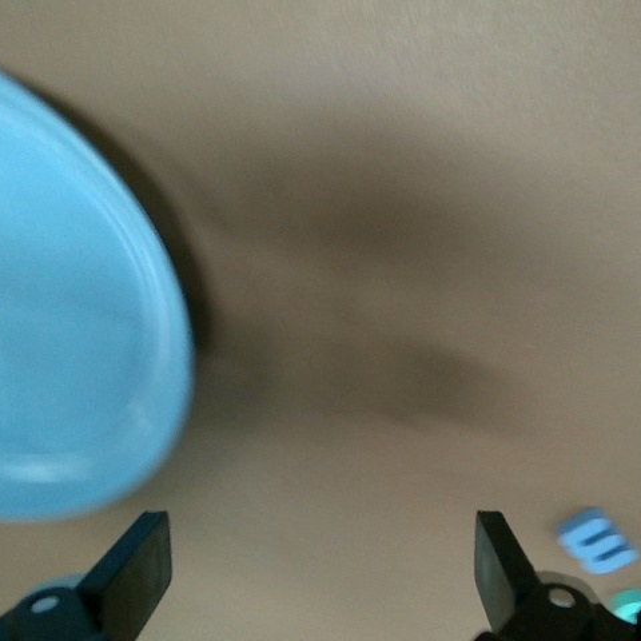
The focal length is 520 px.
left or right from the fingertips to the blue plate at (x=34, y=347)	left
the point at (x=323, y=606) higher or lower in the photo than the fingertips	lower
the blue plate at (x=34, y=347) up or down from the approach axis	up
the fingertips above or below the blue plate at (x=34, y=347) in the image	below
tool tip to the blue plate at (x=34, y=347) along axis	5.8 cm
